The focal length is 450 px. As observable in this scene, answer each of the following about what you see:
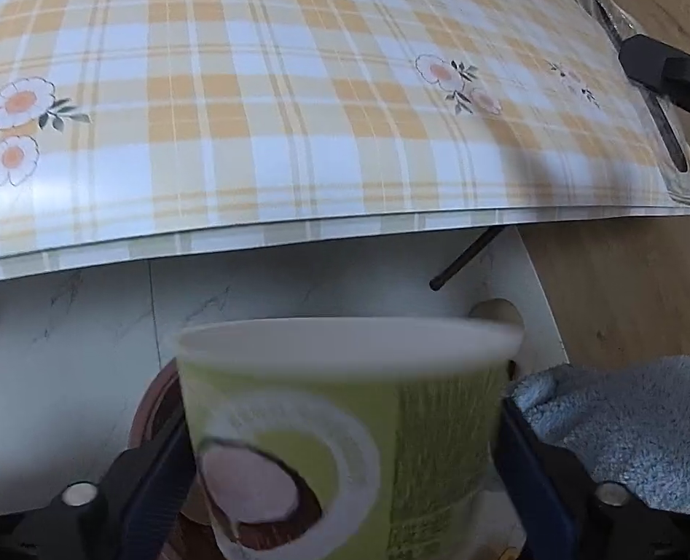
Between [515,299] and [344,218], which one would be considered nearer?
[344,218]

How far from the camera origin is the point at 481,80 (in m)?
0.31

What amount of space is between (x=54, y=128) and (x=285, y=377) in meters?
0.18

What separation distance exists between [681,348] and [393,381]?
0.82m

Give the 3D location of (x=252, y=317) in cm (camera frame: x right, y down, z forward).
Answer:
(-14.4, 5.9, 68.8)

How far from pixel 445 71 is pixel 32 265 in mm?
287

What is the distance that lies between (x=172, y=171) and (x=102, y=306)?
1.700ft

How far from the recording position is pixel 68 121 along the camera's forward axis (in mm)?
173

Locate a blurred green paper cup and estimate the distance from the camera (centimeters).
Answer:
(347, 442), 7.0 centimeters

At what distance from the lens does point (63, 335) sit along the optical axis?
566 mm

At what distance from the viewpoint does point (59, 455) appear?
0.50 m

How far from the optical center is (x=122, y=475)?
0.245ft

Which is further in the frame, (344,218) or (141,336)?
(141,336)

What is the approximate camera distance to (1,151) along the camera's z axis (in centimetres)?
15.5

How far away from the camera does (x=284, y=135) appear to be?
213 millimetres

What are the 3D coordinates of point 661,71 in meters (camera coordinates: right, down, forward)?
(0.114, -0.076, 0.119)

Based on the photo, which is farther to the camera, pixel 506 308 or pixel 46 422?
pixel 506 308

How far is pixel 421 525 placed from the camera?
7.4 centimetres
